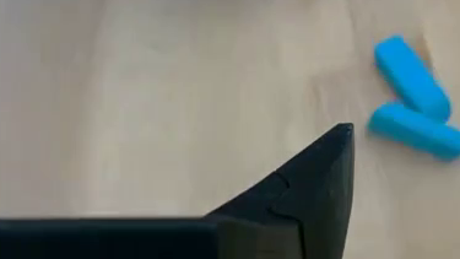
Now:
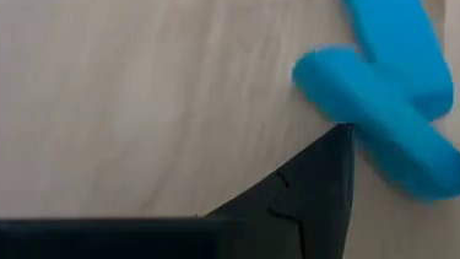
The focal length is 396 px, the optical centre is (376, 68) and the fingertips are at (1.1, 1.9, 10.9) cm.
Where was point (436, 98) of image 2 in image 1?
[444, 108]
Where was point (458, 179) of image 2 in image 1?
out of view
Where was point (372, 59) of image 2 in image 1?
[410, 100]
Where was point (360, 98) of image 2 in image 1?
[406, 126]
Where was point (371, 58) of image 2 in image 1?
[409, 99]
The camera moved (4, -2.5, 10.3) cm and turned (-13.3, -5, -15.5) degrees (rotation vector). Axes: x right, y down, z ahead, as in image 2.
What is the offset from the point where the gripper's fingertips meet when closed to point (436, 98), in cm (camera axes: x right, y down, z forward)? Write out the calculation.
Same point in image 1: (444, 108)
Lens distortion: small
Corrected for the turn = (444, 108) rotated by (13.3, 5, 15.5) degrees = (479, 38)
Parallax in y = 38 - 98 = -60 px
Pixels from centre = 38 - 68 = -30 px
Depth = (focal length * move down - pixels from centre * move ahead) / parallax = (396 * (-2.5) - (-30) * 10.3) / (-60) = (-990 - (-309)) / (-60) = -681 / (-60) = 11.3 cm
Right of the camera = (x - centre x) * depth / focal length = (436 - 376) * 11.3 / 396 = 1.7 cm
Down from the camera = (y - centre y) * depth / focal length = (98 - 68) * 11.3 / 396 = 0.9 cm
Offset = (right, down, depth) - fingertips = (1.7, 0.9, 11.3) - (1.1, 1.9, 10.9) = (0.6, -1.0, 0.4) cm
Between the fingers? maybe
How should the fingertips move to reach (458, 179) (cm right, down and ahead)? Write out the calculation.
Same point in image 1: out of view, so can't triangulate
Depth ~ 9.7 cm
Right of the camera = (x - centre x) * depth / focal length = (458 - 376) * 9.7 / 396 = 2.0 cm
Down from the camera = (y - centre y) * depth / focal length = (179 - 68) * 9.7 / 396 = 2.7 cm
Offset = (right, down, depth) - fingertips = (2.0, 2.7, 9.7) - (1.1, 1.9, 10.9) = (0.9, 0.8, -1.2) cm
Between the fingers? yes
